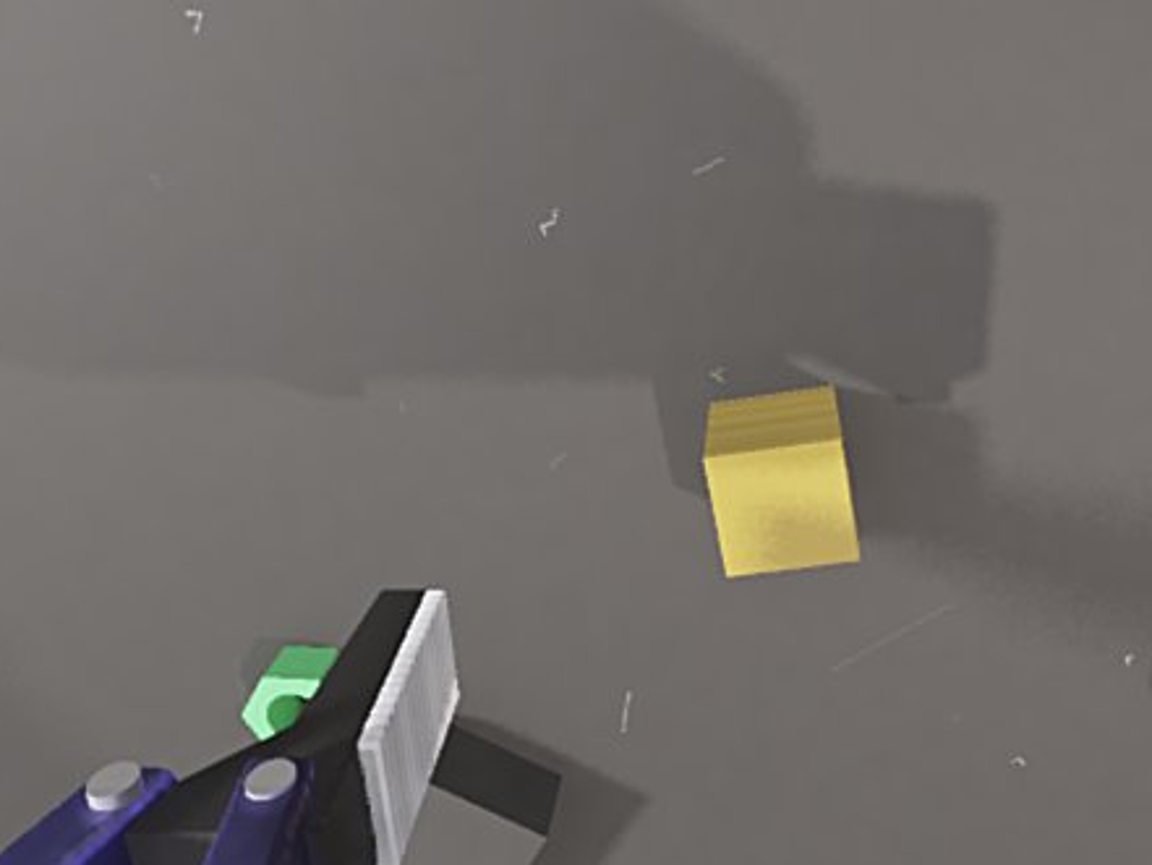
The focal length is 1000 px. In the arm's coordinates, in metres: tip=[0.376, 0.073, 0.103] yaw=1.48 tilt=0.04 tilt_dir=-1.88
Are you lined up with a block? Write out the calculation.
Block: pixel (779, 482)
Spot straight below the gripper: (796, 493)
Offset right in the image ≈ -0.003 m
Offset up in the image ≈ 0.003 m
Image right, in the arm's axes = (cos(yaw), sin(yaw)) = (cos(1.48), sin(1.48)) = (0.091, 0.996)
Image up, in the arm's axes = (-sin(yaw), cos(yaw)) = (-0.996, 0.091)
Move = offset right × image right + offset up × image up = -0.003 × (0.091, 0.996) + 0.003 × (-0.996, 0.091) = (-0.003, -0.003) m
New position = tip + move = (0.376, 0.073) + (-0.003, -0.003) = (0.373, 0.070) m
Length of the move = √((-0.003)² + (-0.003)²) = 0.004 m
Lined up (within 0.02 m)? 0.004 < 0.02, so yes
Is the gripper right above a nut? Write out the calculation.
Nut: pixel (286, 678)
Spot straight below the gripper: (796, 493)
Offset right in the image ≈ -0.102 m
Offset up in the image ≈ -0.049 m
Image right, in the arm's axes = (cos(yaw), sin(yaw)) = (cos(1.48), sin(1.48)) = (0.091, 0.996)
Image up, in the arm's axes = (-sin(yaw), cos(yaw)) = (-0.996, 0.091)
Move = offset right × image right + offset up × image up = -0.102 × (0.091, 0.996) + (-0.049) × (-0.996, 0.091) = (0.040, -0.106) m
New position = tip + move = (0.376, 0.073) + (0.040, -0.106) = (0.416, -0.033) m
Length of the move = √(0.040² + (-0.106)²) = 0.113 m
Lined up (within 0.02 m)? 0.113 ≥ 0.02, so no
